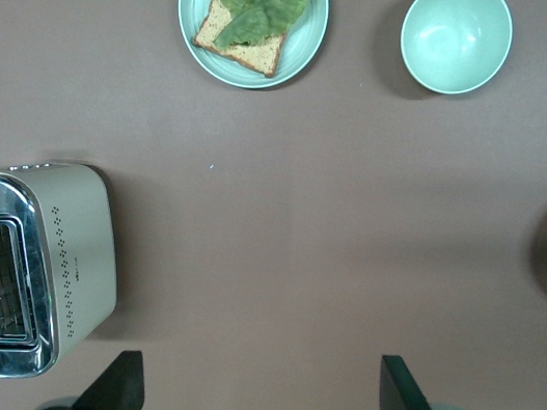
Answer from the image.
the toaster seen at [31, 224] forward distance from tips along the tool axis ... 0.282 meters
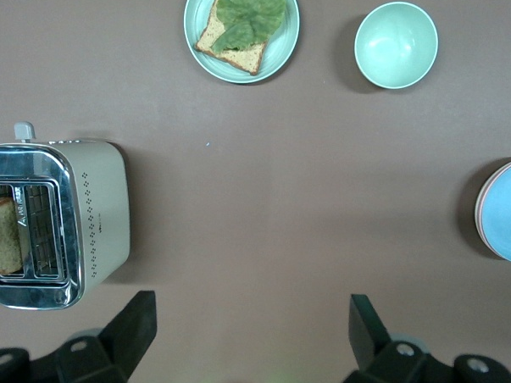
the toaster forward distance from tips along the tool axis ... 0.300 meters
